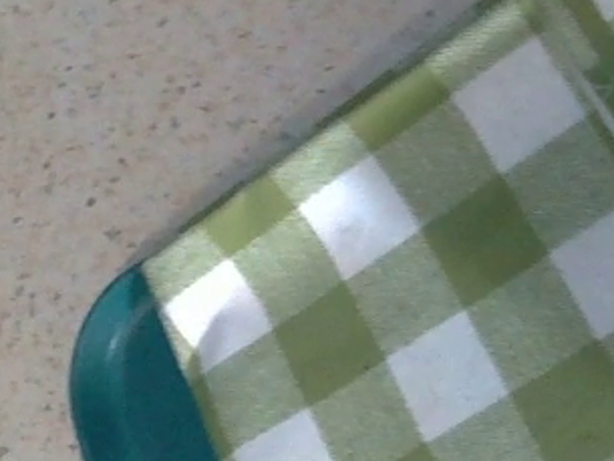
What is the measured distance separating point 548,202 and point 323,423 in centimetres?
8.1

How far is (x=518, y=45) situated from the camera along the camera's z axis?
18.9 cm

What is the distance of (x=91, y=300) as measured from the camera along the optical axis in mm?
270

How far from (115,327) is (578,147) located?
14.8 cm

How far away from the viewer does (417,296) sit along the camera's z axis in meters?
0.200

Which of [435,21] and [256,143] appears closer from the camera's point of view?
[435,21]

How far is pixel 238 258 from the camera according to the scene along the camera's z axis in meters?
0.221

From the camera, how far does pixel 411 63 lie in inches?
7.80

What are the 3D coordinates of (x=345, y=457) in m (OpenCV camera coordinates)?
(0.010, 0.059, 0.200)

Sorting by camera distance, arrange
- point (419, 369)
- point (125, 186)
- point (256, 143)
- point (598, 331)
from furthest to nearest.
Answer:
point (125, 186) → point (256, 143) → point (419, 369) → point (598, 331)

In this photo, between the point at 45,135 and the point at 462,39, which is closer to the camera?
the point at 462,39

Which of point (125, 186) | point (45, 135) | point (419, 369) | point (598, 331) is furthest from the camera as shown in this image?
point (45, 135)

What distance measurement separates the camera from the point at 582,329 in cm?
17.7

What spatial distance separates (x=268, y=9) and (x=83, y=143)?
0.081 meters

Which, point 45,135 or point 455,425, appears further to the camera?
point 45,135

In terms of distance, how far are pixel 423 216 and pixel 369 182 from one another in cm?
1.7

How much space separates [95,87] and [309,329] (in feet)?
0.421

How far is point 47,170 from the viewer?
292 mm

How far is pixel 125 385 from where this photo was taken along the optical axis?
0.814 feet

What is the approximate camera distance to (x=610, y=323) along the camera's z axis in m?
0.173

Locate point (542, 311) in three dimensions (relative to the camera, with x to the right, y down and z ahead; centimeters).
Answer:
(5.6, 1.9, 18.2)

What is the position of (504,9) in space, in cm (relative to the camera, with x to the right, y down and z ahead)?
(4.7, -5.2, 18.6)

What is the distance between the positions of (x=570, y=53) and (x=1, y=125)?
0.212 m
